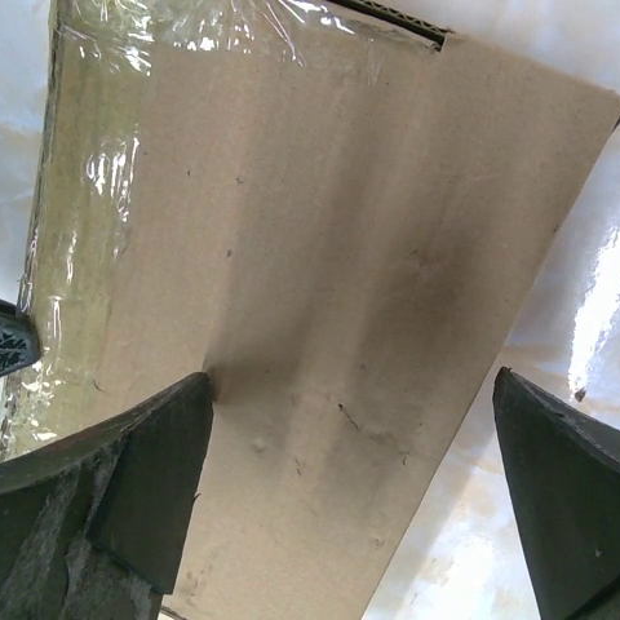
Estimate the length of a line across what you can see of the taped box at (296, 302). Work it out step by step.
Actual size ~ 13.4 cm
Opposite edges: (42, 169), (475, 395)
Apparent size = sqrt((475 - 42)**2 + (395 - 169)**2) = 488 px
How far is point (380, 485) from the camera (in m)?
0.14
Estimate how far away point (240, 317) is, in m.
0.14
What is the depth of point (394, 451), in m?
0.14
